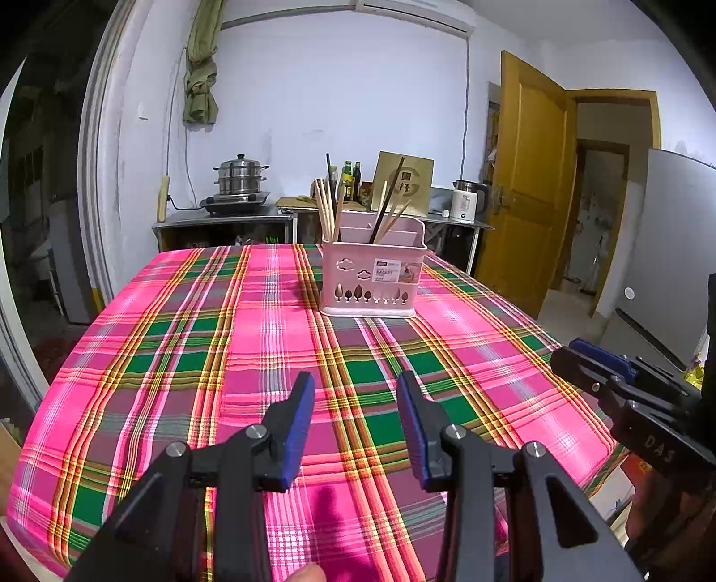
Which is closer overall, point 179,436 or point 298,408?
point 298,408

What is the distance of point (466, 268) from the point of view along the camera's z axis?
1.54 m

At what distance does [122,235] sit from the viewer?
2.699ft

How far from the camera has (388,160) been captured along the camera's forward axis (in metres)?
1.19

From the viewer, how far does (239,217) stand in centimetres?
114.2

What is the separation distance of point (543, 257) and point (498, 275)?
0.48m

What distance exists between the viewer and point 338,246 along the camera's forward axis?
35.4cm

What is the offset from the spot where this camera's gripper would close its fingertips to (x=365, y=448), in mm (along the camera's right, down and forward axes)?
(10, 82, 79)

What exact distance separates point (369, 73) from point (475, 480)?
1.96m

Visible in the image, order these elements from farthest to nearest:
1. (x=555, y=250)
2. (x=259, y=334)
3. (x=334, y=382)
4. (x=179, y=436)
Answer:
1. (x=555, y=250)
2. (x=259, y=334)
3. (x=334, y=382)
4. (x=179, y=436)

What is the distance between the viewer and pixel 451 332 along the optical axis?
0.38 m

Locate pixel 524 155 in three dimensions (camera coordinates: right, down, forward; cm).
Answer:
(107.0, -95.9, 128.7)

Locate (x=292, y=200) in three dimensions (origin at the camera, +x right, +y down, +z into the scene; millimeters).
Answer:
(-316, -555, 1331)

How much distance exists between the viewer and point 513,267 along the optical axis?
64.92 inches

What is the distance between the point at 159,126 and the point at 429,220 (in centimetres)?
147.6

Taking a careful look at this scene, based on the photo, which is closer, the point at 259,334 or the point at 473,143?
the point at 259,334

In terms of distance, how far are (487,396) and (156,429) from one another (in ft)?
1.11

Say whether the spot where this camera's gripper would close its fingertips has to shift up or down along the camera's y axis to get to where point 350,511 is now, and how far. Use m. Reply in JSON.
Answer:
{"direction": "down", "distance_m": 0.109}

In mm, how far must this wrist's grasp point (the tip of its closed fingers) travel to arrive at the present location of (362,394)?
145

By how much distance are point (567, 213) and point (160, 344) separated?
2.41 metres

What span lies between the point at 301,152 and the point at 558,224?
188.7 cm

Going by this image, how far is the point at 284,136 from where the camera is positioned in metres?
1.41

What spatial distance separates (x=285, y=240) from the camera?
1.27 m

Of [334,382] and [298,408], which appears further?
[334,382]

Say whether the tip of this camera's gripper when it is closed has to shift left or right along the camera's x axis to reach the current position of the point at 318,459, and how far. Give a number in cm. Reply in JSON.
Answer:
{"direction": "left", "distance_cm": 2.8}

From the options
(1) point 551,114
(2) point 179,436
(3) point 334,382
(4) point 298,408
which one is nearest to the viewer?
(4) point 298,408

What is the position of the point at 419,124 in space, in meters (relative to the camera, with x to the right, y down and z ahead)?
(0.430, -1.199, 1.474)
